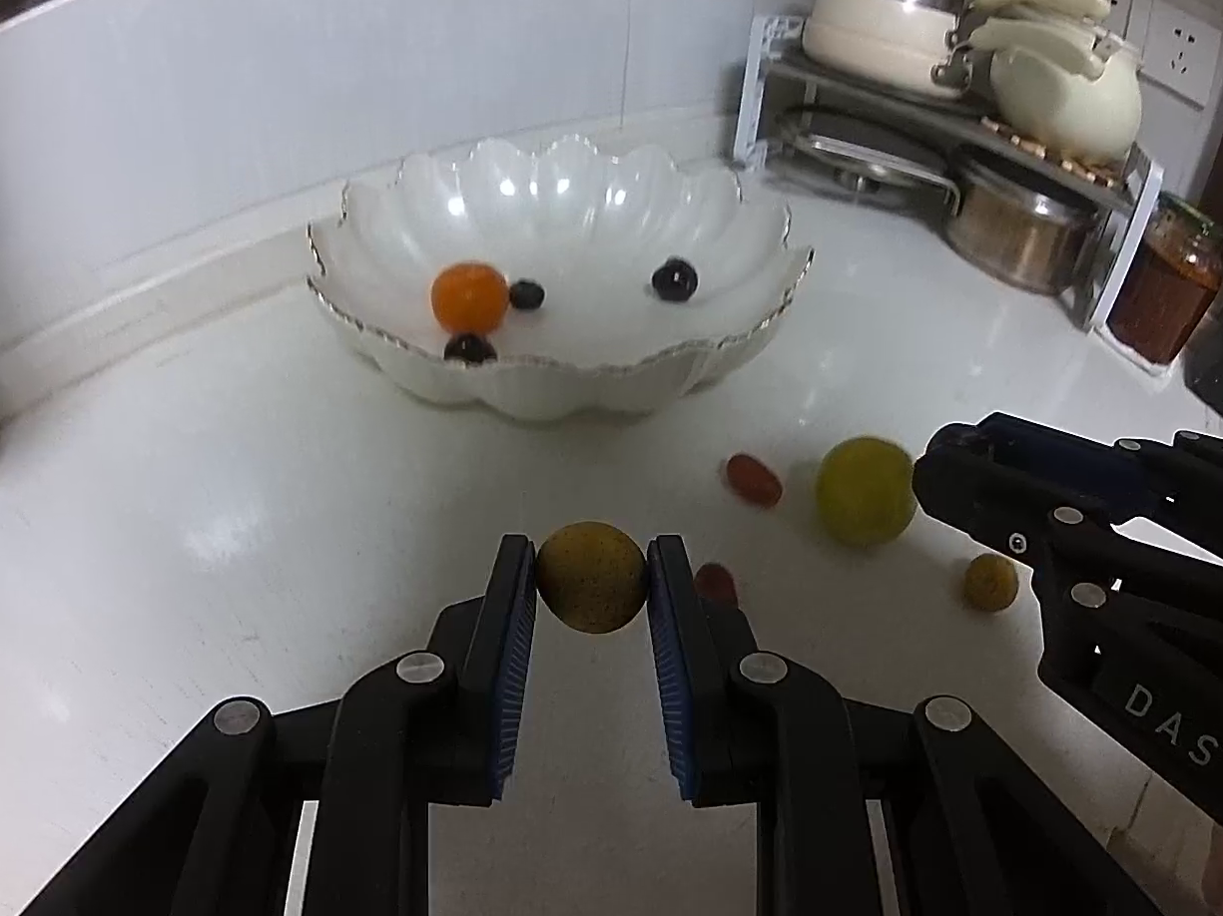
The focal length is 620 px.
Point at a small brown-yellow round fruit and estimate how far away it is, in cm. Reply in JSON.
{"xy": [593, 580], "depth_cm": 11.2}
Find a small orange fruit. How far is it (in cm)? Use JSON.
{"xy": [470, 295], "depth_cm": 33.1}
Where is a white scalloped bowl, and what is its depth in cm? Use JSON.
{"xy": [598, 199], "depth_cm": 43.8}
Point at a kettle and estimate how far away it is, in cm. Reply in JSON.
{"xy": [1071, 102], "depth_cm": 34.8}
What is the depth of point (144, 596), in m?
0.212
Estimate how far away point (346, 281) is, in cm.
32.5
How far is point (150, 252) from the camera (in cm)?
33.0
